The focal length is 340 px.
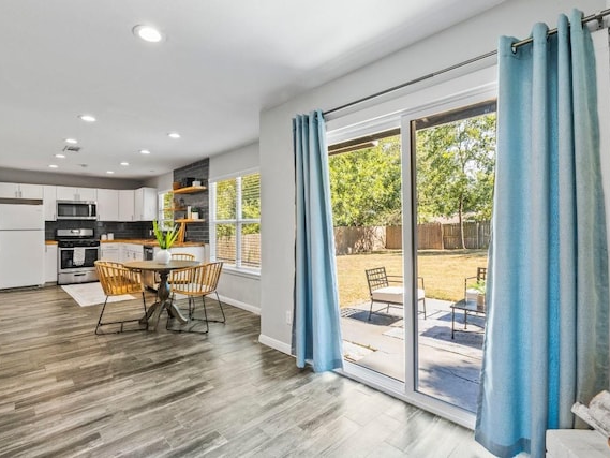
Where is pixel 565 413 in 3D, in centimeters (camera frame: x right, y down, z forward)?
(112, 80, 151)

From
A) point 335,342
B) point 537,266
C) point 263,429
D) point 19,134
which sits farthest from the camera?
point 19,134

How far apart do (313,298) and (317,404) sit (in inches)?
30.3

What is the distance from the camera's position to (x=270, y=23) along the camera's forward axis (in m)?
1.98

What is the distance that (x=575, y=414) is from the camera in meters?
1.49

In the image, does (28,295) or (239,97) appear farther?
(28,295)

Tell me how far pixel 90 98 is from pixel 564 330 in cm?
376

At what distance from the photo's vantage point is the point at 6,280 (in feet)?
19.7

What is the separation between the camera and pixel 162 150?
5091 millimetres

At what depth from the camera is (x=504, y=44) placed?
1.69m

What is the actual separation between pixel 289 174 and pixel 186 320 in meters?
2.34

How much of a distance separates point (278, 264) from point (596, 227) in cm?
238

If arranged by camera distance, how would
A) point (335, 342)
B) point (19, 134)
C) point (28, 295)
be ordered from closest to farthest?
point (335, 342), point (19, 134), point (28, 295)

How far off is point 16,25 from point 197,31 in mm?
1017

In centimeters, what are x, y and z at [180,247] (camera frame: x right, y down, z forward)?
(-208, 30, 565)

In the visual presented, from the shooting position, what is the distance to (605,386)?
4.88 feet

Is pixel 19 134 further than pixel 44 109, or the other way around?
pixel 19 134

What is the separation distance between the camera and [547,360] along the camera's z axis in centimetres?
156

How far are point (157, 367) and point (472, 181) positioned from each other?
2.85 meters

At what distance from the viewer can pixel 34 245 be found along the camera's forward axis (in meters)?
6.33

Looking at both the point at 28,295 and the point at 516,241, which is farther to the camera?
the point at 28,295

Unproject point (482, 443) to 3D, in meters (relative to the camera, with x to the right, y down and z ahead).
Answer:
(0.91, 1.09, 1.77)

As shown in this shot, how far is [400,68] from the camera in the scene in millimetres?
2323
